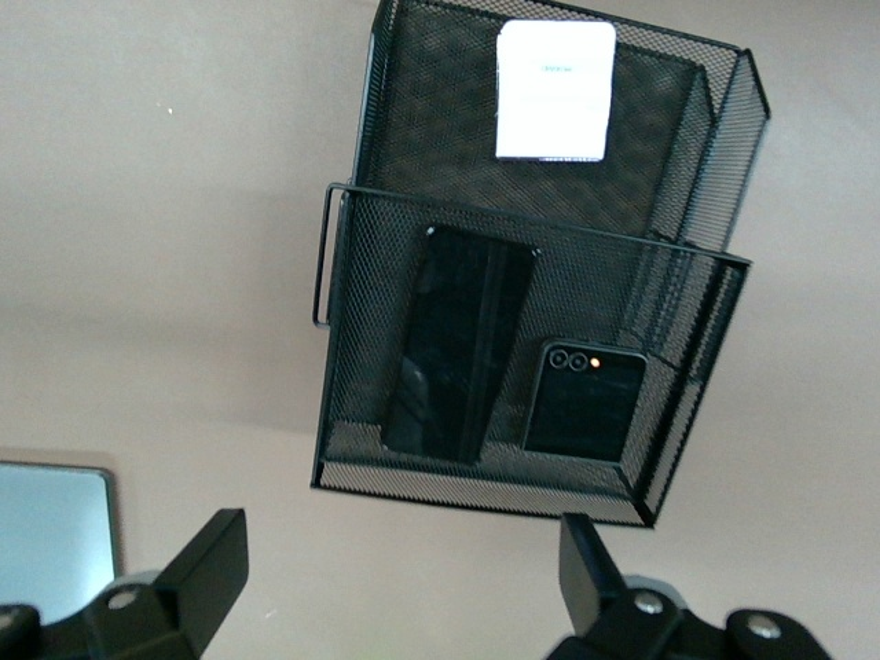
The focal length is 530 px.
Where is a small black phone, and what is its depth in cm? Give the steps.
Location: (582, 400)
Endpoints: (537, 392), (632, 415)
Apparent span = sqrt((632 - 537)^2 + (415 - 392)^2) = 98 px
Actual span: about 6.8 cm
Distance = focal length * actual span / apparent span = 530 * 6.8 / 98 = 36.8 cm
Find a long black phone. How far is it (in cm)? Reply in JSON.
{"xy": [458, 341], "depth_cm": 34.5}
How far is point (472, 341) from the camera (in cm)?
34.5
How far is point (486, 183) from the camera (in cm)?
44.7
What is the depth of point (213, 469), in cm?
52.1
